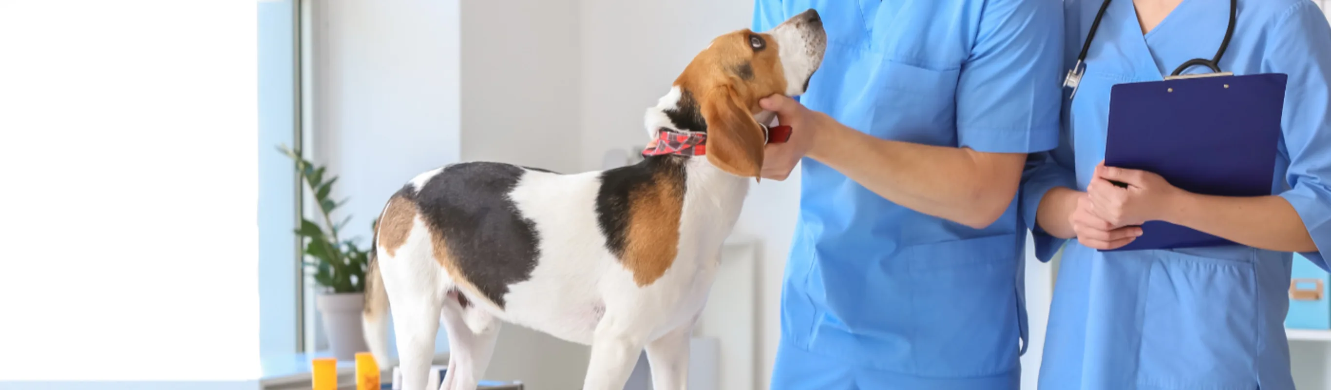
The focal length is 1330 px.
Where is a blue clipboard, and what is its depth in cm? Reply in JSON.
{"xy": [1197, 141], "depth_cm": 170.7}
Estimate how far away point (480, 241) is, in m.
1.786
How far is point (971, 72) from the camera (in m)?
1.883
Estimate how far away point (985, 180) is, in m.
1.832
